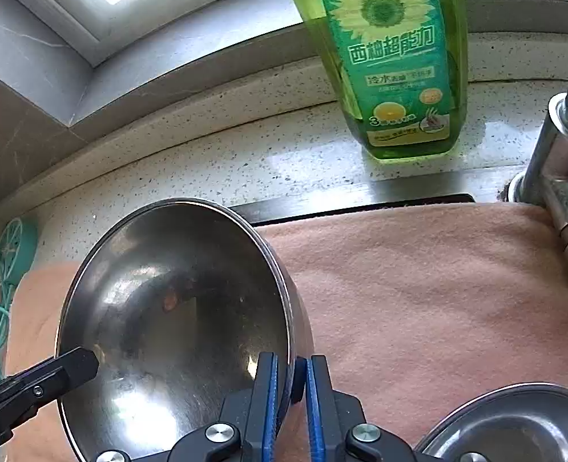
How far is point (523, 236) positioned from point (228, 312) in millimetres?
172

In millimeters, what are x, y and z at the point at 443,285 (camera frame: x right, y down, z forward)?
(91, 29, 185)

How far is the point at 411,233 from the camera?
204 millimetres

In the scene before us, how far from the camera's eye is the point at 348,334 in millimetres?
196

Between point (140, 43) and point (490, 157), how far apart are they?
0.384 metres

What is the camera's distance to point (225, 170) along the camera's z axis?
1.086 ft

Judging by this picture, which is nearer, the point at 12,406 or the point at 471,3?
the point at 12,406

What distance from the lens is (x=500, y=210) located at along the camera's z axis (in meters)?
0.184

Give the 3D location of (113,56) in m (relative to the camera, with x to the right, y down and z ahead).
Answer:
(-0.215, -0.229, 0.374)

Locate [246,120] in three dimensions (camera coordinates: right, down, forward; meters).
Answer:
(-0.036, -0.111, 0.338)

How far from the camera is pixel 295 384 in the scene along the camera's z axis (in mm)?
114

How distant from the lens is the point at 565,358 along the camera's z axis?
138mm

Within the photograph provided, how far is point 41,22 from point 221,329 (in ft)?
1.424

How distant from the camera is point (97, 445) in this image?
5.37 inches

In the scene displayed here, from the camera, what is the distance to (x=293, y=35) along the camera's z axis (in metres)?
0.258

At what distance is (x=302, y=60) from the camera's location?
0.919 ft

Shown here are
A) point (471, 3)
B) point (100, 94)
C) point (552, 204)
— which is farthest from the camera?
point (100, 94)

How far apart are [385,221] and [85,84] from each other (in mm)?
401

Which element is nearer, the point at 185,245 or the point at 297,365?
the point at 297,365

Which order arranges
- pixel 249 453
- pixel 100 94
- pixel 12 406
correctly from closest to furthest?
1. pixel 249 453
2. pixel 12 406
3. pixel 100 94

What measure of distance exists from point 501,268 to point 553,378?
0.072 metres

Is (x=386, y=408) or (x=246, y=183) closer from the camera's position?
(x=386, y=408)

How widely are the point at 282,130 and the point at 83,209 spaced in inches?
11.22
